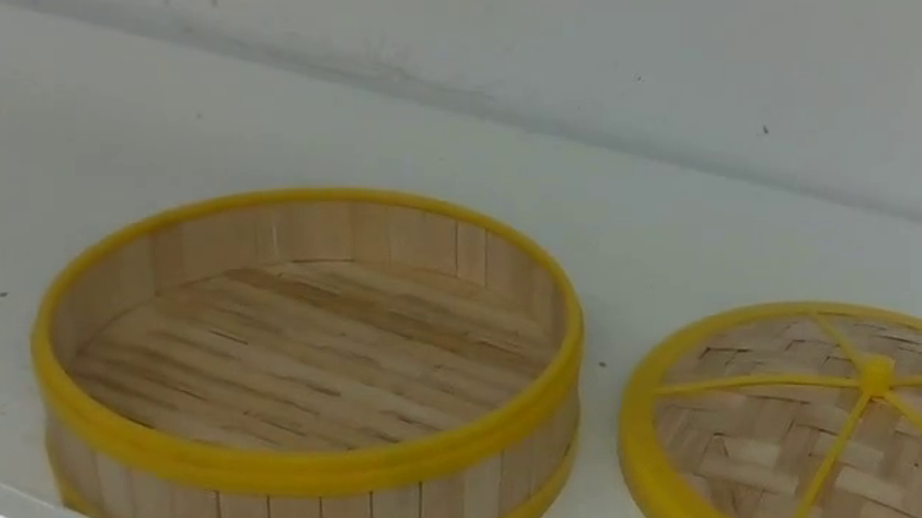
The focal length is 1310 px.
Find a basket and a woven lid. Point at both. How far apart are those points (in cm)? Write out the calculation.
Basket: at (310, 342), depth: about 59.8 cm
Woven lid: at (863, 465), depth: about 54.9 cm
Gap in the image plane: about 25.0 cm
Depth gap = 59.8 - 54.9 = 4.9 cm
Straight-line distance = sqrt(gap in the image plane^2 + depth gap^2) = sqrt(25.0^2 + 4.9^2) = 25.5 cm
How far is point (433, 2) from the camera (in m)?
0.859
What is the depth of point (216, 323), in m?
0.605
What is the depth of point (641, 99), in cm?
83.7
